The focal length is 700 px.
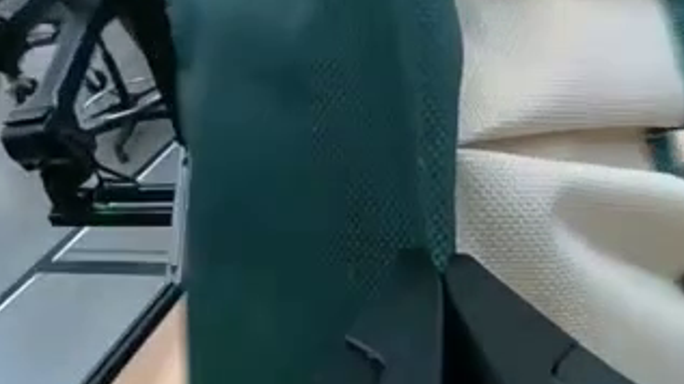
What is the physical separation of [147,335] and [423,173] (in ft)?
2.10

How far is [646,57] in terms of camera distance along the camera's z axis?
0.14 m

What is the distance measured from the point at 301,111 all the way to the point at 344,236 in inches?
0.85

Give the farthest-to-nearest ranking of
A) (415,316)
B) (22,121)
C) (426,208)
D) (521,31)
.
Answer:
(22,121) > (521,31) > (426,208) > (415,316)

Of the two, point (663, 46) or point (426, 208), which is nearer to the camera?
point (426, 208)

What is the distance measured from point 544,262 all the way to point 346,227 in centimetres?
3.3

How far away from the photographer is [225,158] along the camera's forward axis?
12.1cm

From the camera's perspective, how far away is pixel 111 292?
7.832 ft

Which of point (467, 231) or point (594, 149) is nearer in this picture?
point (467, 231)

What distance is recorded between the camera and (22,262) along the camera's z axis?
272.1 cm

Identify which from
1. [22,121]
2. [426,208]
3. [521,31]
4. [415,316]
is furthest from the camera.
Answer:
[22,121]

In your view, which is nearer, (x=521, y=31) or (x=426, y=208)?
(x=426, y=208)

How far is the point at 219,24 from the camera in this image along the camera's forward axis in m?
0.12

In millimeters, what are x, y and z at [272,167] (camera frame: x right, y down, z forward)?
(-11, -4, 116)

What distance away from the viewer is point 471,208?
4.46 inches

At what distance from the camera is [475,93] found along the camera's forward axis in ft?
0.40

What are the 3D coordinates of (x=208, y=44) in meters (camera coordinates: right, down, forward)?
(-0.023, -0.026, 0.124)

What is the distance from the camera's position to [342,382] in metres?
0.07

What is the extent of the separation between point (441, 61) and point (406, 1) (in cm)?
1.1

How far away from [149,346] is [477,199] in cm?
61.8

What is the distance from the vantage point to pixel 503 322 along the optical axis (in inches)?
3.13

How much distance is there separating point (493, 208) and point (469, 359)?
39 millimetres

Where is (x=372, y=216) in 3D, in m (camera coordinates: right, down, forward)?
(0.005, 0.004, 0.108)
